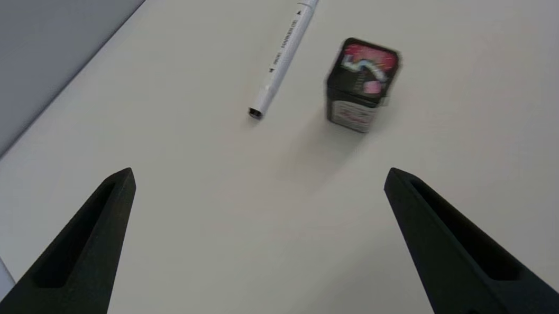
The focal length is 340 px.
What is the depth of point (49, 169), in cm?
40.0
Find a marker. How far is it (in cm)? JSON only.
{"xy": [284, 57], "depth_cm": 33.4}
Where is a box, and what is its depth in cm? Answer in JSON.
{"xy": [360, 84], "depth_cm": 23.9}
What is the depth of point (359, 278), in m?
0.296
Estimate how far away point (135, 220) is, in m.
0.362
